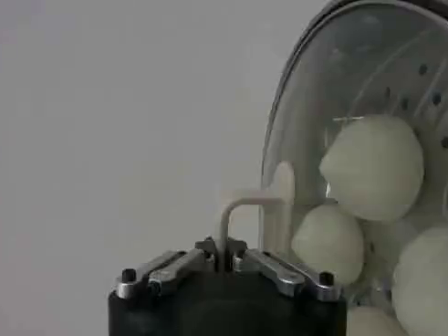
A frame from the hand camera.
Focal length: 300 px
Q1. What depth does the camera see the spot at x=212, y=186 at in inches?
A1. 19.9 in

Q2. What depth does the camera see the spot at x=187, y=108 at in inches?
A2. 18.6 in

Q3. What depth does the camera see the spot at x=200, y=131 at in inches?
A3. 19.0 in

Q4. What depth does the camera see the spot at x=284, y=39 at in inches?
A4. 18.6 in

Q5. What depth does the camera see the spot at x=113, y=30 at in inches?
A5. 17.1 in

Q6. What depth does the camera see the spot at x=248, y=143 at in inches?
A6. 19.6 in

